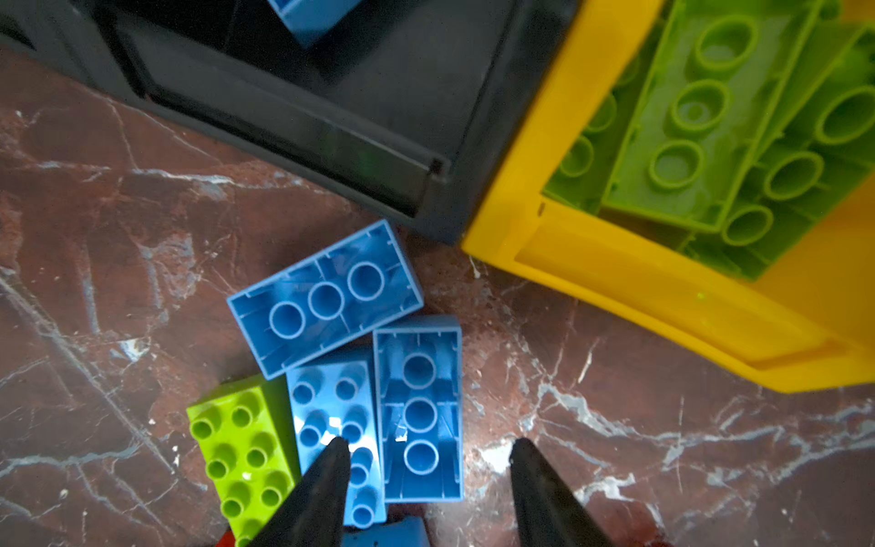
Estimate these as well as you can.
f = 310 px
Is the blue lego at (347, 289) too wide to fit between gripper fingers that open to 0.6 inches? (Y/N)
Y.
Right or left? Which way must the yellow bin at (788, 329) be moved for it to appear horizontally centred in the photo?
Left.
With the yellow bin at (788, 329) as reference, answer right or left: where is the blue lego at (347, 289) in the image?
Left.
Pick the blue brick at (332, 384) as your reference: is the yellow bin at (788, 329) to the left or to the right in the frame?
Right.
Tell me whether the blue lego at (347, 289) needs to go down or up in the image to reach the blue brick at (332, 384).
Down.
